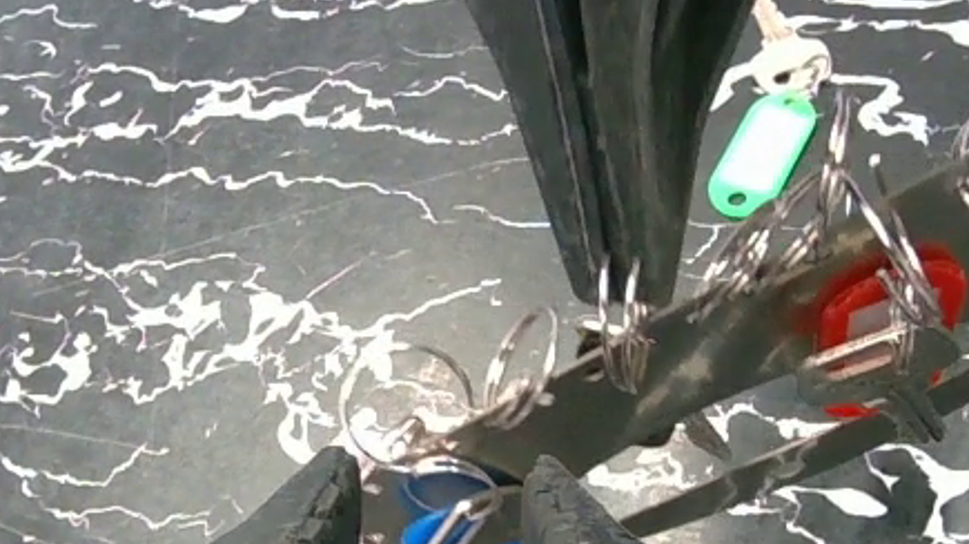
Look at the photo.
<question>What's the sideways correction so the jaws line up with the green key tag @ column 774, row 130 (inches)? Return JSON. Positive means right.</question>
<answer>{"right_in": 4.2}</answer>
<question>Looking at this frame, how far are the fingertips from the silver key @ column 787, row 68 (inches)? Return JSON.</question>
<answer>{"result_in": 9.3}</answer>
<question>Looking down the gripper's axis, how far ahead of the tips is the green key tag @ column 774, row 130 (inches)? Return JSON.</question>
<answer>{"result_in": 6.8}</answer>
